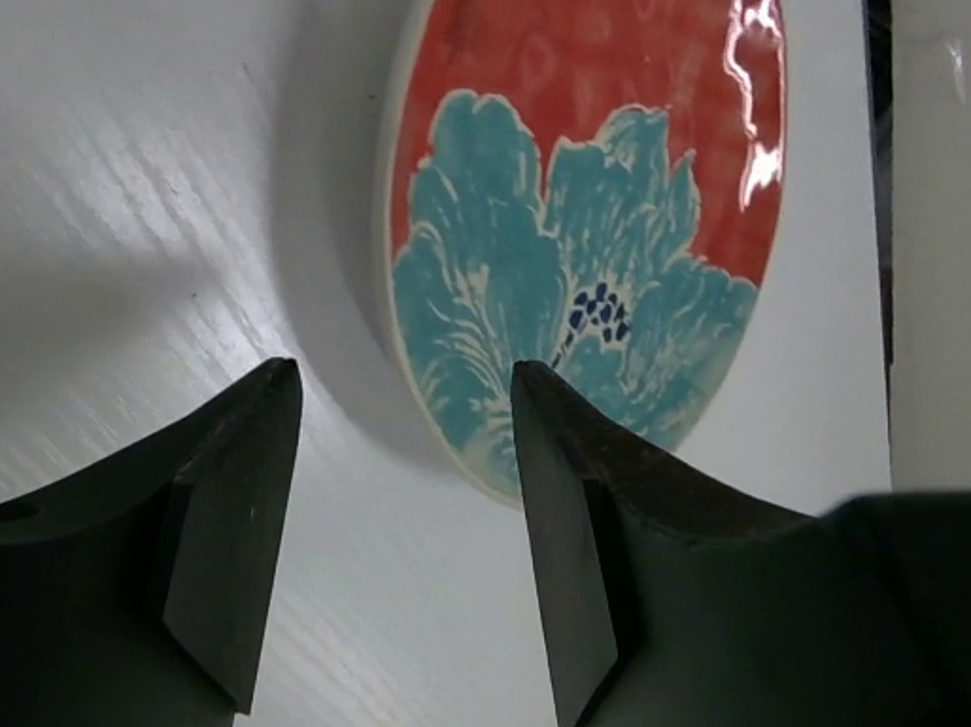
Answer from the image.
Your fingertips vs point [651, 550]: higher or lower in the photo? higher
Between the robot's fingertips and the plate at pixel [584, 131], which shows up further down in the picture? the robot's fingertips
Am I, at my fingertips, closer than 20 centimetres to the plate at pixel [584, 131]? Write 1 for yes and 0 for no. 1
